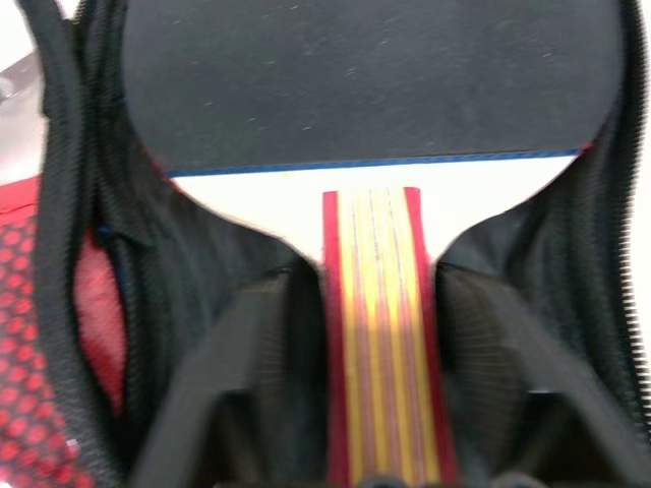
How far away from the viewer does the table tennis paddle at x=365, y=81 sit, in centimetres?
The camera is 11.5 centimetres from the table tennis paddle at x=365, y=81.

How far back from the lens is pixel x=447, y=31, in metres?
0.115 metres or so.

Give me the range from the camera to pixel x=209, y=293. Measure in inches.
The depth is 3.8 inches.

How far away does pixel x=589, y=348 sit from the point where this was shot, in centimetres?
About 9.4 centimetres from the camera.

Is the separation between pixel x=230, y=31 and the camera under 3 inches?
no

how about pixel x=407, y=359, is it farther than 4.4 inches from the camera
no

